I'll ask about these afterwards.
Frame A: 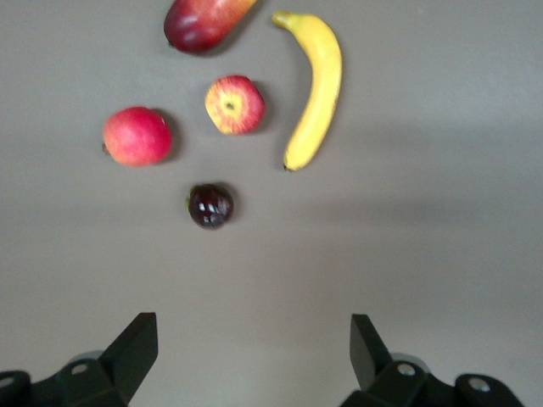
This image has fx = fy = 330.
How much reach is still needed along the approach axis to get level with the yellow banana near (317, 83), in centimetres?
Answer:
Approximately 24.0 cm
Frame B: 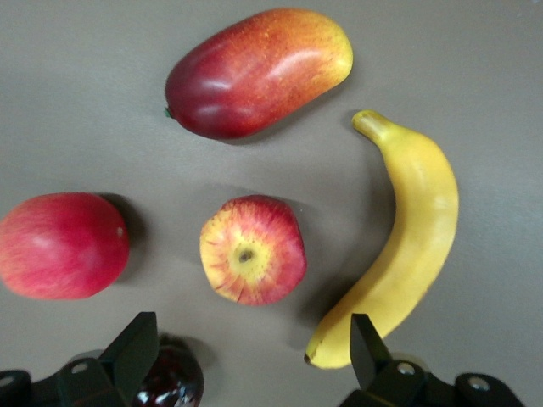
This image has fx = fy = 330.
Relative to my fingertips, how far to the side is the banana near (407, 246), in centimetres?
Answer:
Right: 9.9 cm
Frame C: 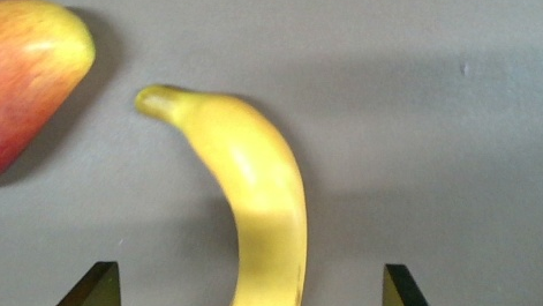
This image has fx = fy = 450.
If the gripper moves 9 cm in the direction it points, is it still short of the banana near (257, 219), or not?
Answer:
No
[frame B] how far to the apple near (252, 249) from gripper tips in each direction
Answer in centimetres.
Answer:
Left: 0.3 cm, up: 3.4 cm, forward: 3.7 cm
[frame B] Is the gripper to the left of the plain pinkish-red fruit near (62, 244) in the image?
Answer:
No
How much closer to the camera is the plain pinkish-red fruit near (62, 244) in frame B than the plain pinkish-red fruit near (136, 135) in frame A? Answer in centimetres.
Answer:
18.7 cm
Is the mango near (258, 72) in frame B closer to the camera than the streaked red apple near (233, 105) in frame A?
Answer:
Yes
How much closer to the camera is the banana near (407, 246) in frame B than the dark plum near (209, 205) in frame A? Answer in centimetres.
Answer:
20.4 cm
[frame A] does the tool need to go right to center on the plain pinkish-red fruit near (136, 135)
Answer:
No
